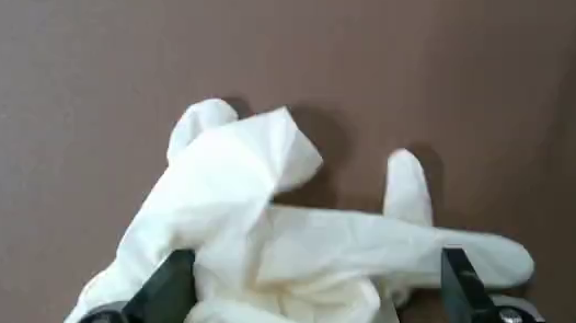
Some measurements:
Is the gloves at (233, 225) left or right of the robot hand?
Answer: Left.
